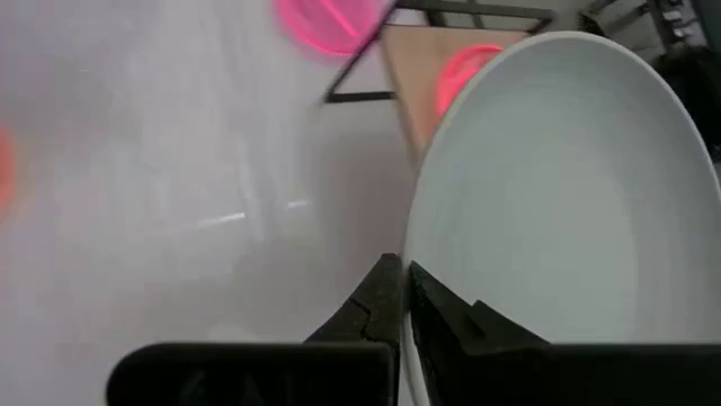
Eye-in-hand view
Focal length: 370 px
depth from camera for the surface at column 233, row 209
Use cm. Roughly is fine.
Estimated at 38 centimetres.
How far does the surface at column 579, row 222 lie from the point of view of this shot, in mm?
165 millimetres or so.
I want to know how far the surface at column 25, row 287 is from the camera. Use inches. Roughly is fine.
The camera is 12 inches from the surface at column 25, row 287.
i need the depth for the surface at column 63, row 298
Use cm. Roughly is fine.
Close to 31 centimetres.
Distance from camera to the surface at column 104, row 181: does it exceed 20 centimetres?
yes
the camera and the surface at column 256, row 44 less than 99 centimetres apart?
yes
